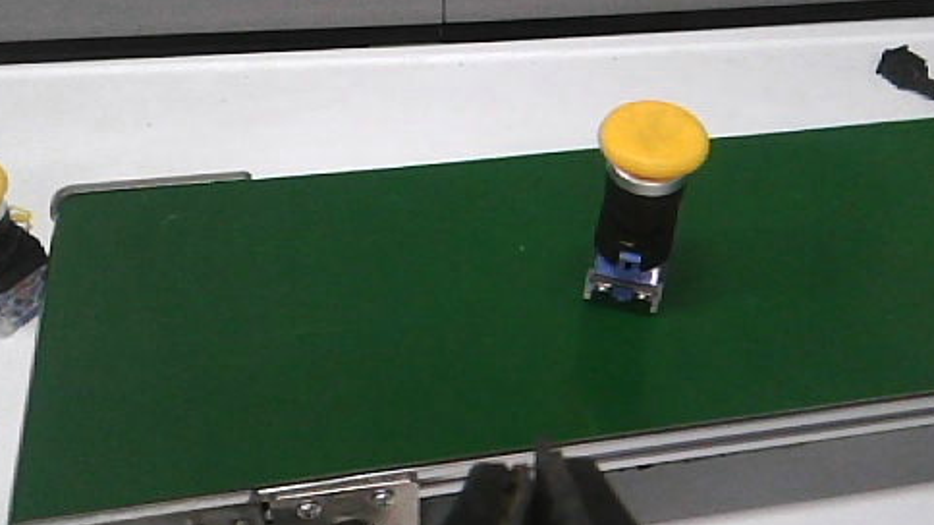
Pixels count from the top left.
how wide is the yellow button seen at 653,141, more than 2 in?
No
